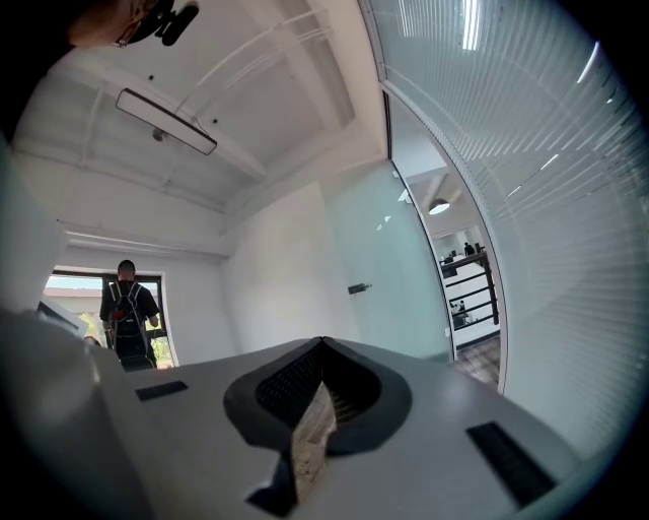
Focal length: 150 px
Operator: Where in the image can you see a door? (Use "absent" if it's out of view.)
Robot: column 390, row 274
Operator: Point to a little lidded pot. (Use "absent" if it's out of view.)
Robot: absent
